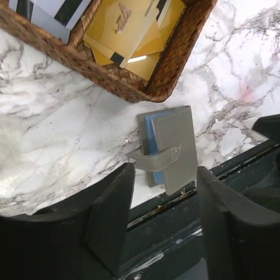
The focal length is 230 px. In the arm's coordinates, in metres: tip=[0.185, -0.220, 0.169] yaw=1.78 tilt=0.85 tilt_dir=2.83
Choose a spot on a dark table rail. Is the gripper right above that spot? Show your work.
Dark table rail: pixel (230, 174)
Going straight down, the gripper lands at: (106, 140)
Error right in the image ≈ 0.212 m
Error up in the image ≈ -0.078 m
Image right, in the arm's axes = (cos(yaw), sin(yaw)) = (cos(1.78), sin(1.78)) = (-0.208, 0.978)
Image up, in the arm's axes = (-sin(yaw), cos(yaw)) = (-0.978, -0.208)
Move = error right × image right + error up × image up = 0.212 × (-0.208, 0.978) + (-0.078) × (-0.978, -0.208) = (0.032, 0.224) m
Goal = tip + move = (0.185, -0.220) + (0.032, 0.224) = (0.217, 0.004) m
Distance to move = √(0.032² + 0.224²) = 0.226 m
Lined up (within 0.02 m)? 0.226 ≥ 0.02, so no
